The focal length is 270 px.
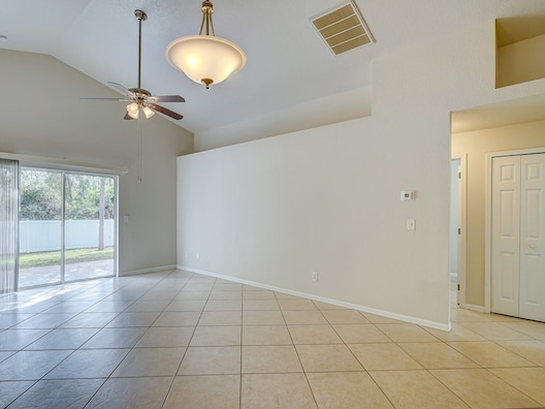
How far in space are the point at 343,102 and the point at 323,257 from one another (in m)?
2.51

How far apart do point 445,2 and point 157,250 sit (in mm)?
6453

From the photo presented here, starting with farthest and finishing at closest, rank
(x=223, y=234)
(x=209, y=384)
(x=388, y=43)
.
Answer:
1. (x=223, y=234)
2. (x=388, y=43)
3. (x=209, y=384)

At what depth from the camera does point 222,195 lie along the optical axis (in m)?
5.56

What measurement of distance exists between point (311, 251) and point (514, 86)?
3088 millimetres

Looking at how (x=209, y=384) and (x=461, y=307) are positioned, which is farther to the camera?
(x=461, y=307)

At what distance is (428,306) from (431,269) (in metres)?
0.46

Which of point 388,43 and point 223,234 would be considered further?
point 223,234

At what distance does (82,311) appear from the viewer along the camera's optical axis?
11.9ft

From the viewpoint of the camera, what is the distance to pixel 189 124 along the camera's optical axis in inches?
251

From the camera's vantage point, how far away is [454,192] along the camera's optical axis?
550 cm

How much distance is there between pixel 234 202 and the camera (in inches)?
210

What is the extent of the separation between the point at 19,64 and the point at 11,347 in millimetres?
4512

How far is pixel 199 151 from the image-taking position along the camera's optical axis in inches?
263

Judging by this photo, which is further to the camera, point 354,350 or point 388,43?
point 388,43

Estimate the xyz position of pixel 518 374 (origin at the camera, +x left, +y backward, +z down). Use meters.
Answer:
(-2.11, -2.32, 1.46)

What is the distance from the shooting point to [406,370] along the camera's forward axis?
2.35 meters

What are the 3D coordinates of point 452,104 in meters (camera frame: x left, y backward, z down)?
(-2.07, -3.14, -1.14)

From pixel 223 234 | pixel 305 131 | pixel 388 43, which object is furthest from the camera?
pixel 223 234

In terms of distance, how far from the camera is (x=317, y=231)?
4210 millimetres

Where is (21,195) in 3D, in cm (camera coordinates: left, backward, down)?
(438, -450, -15)

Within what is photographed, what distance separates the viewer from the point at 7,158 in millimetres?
4237

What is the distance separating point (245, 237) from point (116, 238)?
283cm
